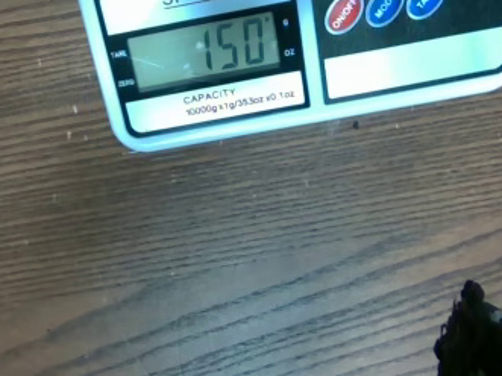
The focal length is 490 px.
* **the display at (208,50) offset from the gripper tips along pointing direction:** 10.2 cm
* **the scale at (296,3) offset from the gripper tips along pointing direction:** 10.5 cm
* **the scale at (296,3) horizontal side vs hand:** Right
* **Up or down in image to aim the fingers at the display at (208,50):** Up
